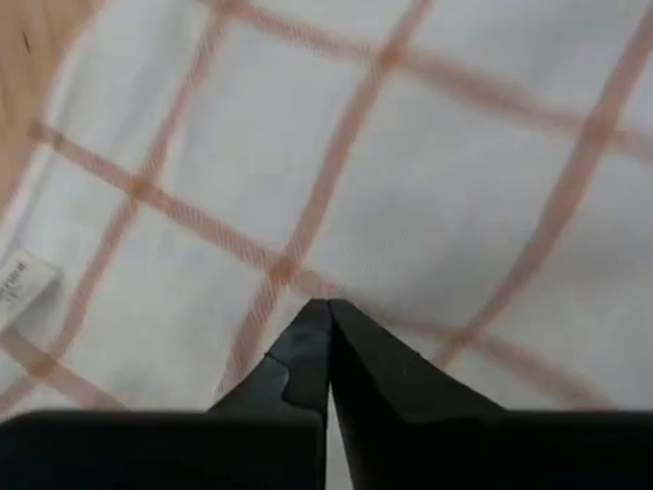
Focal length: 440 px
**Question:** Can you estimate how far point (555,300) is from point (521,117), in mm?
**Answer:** 51 millimeters.

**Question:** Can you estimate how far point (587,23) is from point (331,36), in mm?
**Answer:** 70 millimeters.

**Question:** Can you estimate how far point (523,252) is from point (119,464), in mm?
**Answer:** 115 millimeters.

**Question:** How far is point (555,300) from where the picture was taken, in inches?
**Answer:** 4.9 inches.

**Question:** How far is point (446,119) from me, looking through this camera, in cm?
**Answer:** 12.9 centimeters.

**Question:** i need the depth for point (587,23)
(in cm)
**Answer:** 12.5 centimeters.

